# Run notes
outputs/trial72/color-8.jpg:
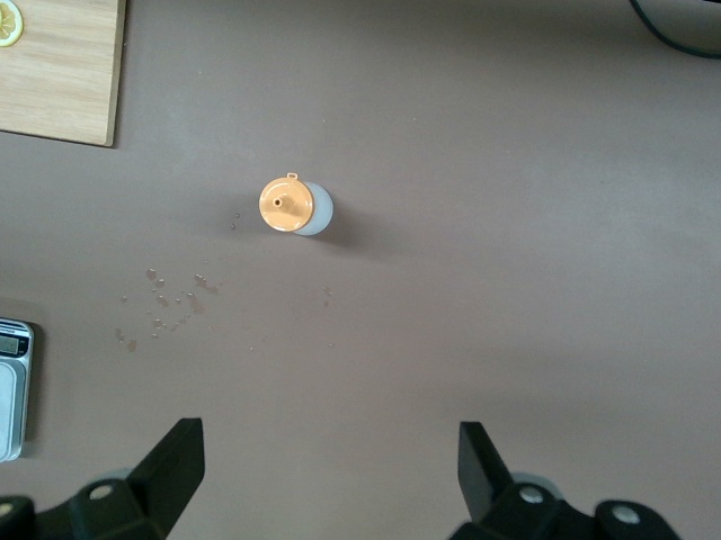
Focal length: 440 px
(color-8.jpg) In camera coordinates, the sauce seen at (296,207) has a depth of 0.428 m.
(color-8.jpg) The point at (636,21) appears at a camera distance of 0.553 m.
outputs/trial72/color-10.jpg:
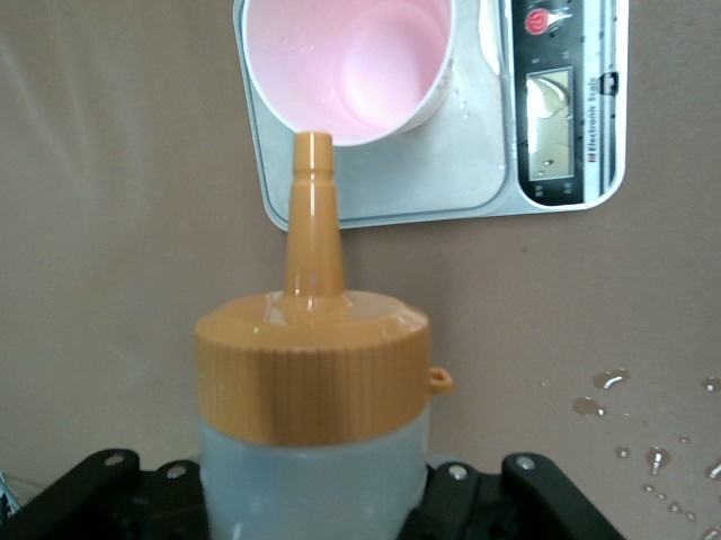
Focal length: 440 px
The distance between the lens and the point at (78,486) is 0.092 m.
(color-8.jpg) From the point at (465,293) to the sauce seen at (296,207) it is 0.280 m.
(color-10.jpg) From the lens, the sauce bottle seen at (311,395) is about 0.079 m away.
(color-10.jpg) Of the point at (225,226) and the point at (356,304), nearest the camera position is the point at (356,304).
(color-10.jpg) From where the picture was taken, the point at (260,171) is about 0.260 m away.
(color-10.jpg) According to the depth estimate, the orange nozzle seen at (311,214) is 0.174 m from the camera.
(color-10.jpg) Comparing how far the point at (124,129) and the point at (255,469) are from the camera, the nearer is the point at (255,469).
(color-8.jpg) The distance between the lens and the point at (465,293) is 0.596 m.
